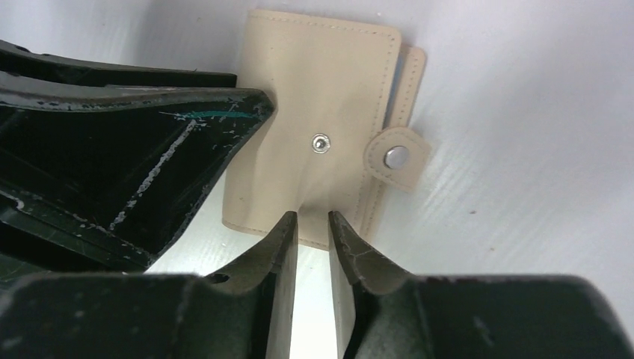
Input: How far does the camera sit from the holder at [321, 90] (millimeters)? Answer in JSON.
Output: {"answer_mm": 144}
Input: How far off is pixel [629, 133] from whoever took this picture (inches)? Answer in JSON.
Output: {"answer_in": 5.1}
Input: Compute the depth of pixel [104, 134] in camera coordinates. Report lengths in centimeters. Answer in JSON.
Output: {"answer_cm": 9.7}
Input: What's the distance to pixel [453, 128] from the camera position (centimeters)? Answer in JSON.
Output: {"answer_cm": 14.3}
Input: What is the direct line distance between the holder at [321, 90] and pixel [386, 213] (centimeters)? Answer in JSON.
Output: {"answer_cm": 6.7}
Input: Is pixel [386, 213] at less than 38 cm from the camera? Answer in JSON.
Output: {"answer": true}
